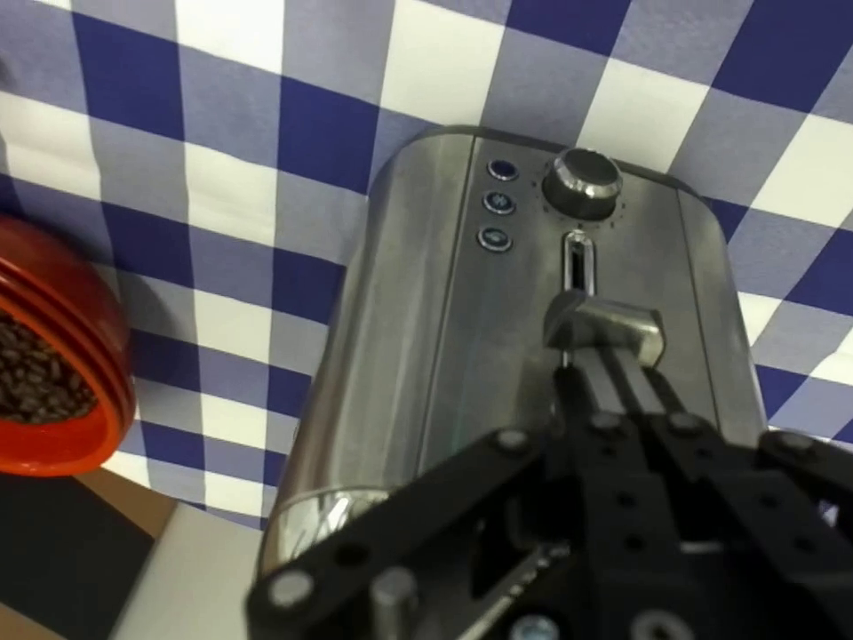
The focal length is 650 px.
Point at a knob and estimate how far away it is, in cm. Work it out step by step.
Location: (584, 181)
Opposite edges: (546, 172), (618, 196)
Size in pixels = sqrt((618 - 546)^2 + (196 - 172)^2) = 76 px
Actual size ≈ 2.7 cm
Distance = focal length * actual size / size in pixels = 650 * 2.7 / 76 = 23.1 cm
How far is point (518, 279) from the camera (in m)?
0.206
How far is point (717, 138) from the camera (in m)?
0.262
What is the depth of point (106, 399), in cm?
29.8
